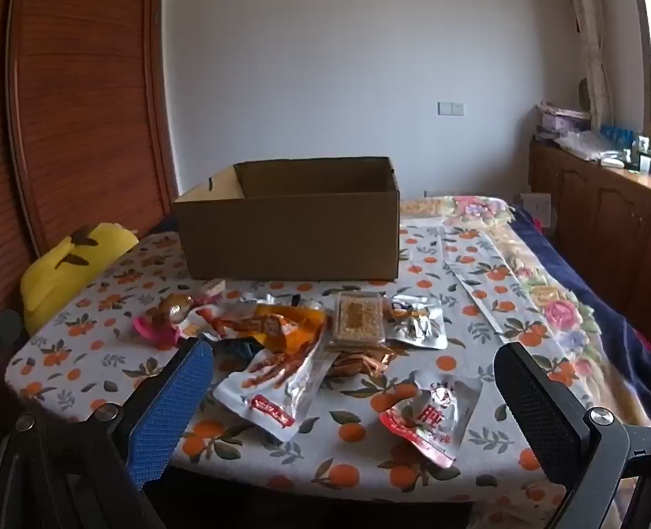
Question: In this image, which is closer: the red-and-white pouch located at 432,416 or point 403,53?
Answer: The red-and-white pouch located at 432,416

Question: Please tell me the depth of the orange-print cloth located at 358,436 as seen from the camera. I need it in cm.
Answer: Approx. 24 cm

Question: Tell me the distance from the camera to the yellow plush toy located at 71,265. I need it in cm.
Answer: Approx. 67 cm

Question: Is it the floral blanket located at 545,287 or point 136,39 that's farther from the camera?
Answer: Point 136,39

